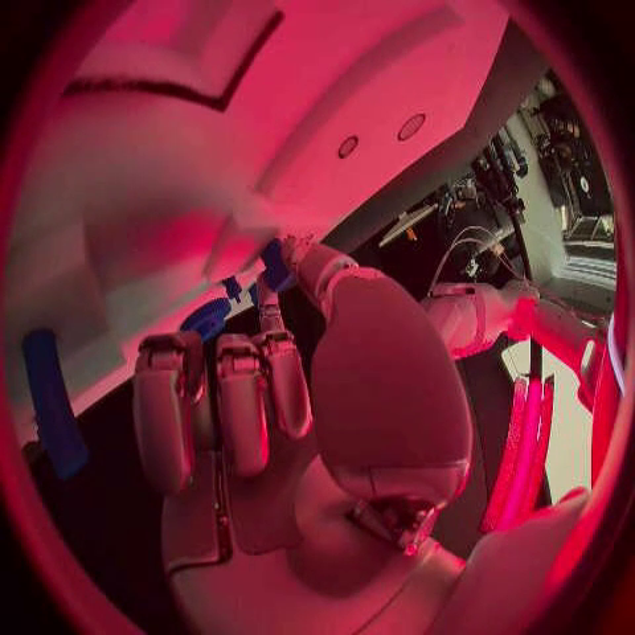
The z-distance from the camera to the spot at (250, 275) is 18.2 cm.
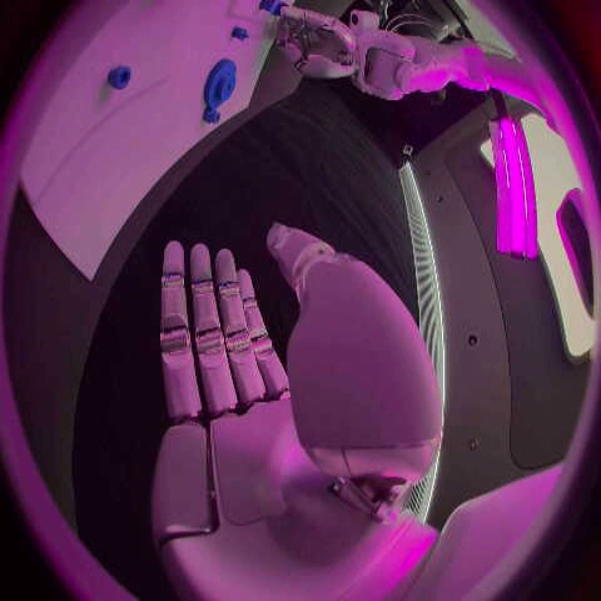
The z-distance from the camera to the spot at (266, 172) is 77.9 cm.
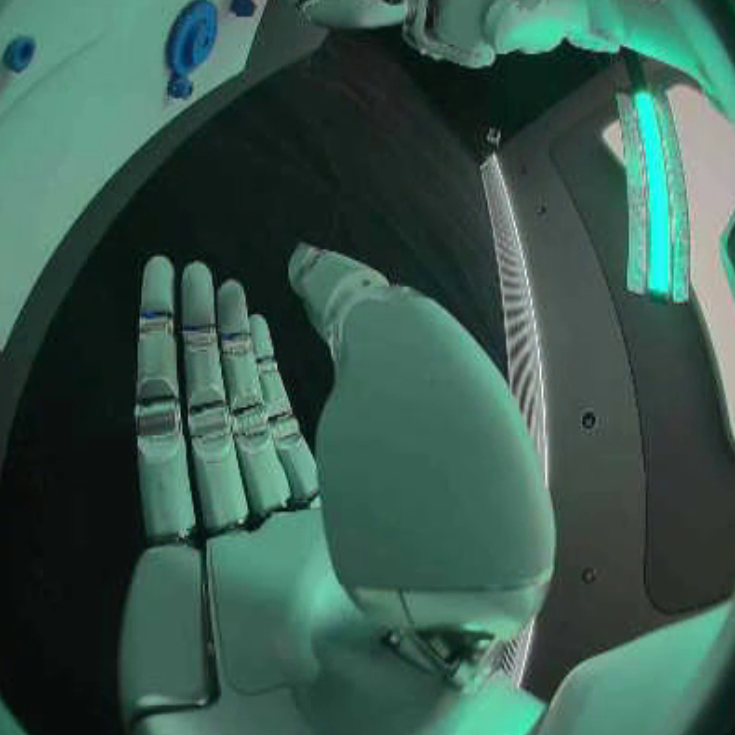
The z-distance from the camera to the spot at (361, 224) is 92.0 cm.
